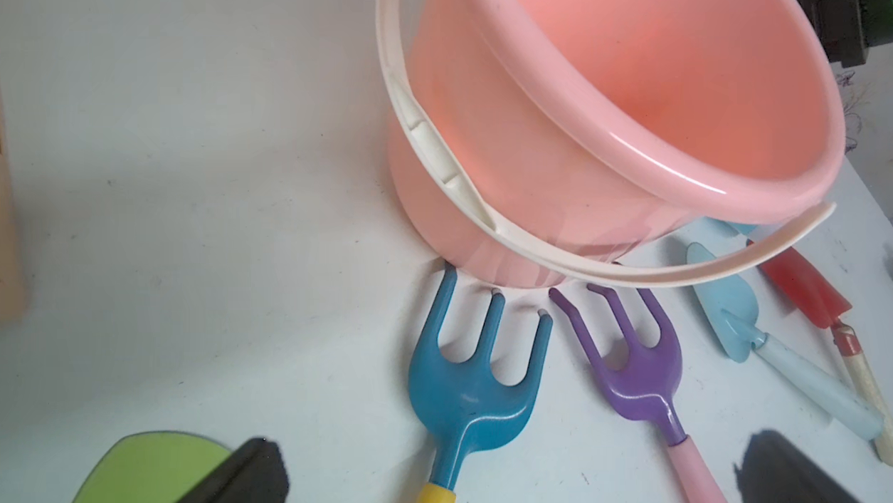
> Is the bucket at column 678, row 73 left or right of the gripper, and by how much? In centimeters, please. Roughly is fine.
Right by 11 centimeters.
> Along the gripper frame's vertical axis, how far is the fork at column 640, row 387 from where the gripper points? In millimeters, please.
Down by 159 millimeters.
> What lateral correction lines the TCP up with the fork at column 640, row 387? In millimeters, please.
Right by 80 millimeters.
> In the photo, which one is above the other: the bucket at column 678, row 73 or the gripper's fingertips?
The bucket at column 678, row 73.
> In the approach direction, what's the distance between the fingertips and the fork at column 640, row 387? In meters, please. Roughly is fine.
Approximately 0.16 meters.
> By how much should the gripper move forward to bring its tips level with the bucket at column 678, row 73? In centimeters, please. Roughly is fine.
Approximately 25 centimeters.
